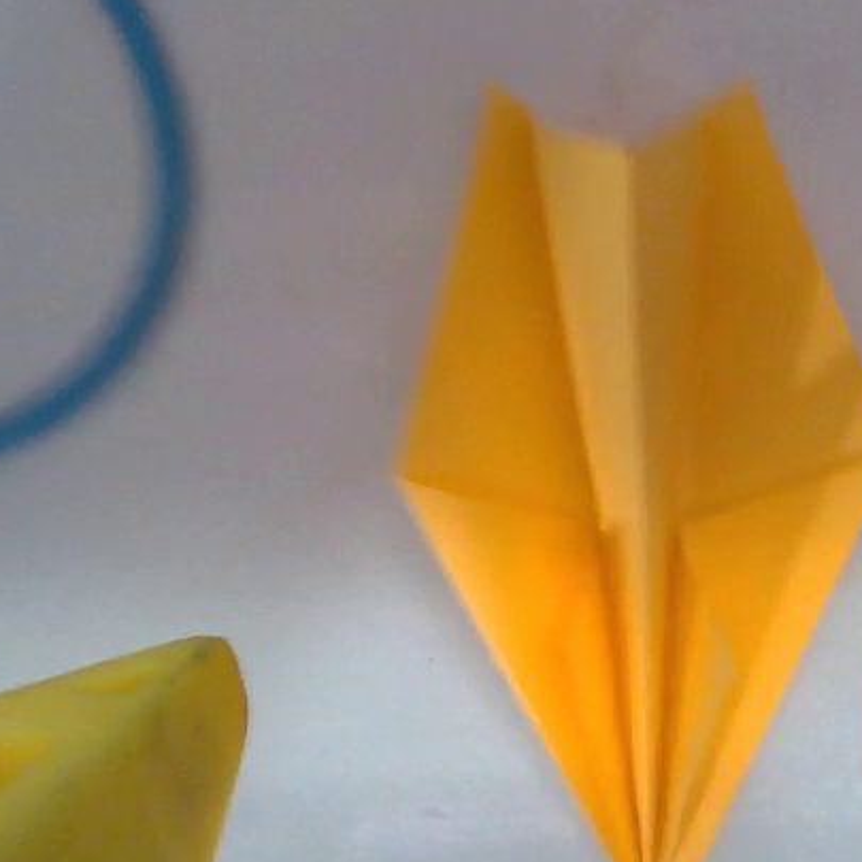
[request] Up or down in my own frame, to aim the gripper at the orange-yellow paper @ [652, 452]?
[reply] Move down.
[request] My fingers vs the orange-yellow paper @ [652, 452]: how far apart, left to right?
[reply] Roughly 2.4 centimeters right.
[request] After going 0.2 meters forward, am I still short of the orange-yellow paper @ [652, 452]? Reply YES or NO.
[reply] NO
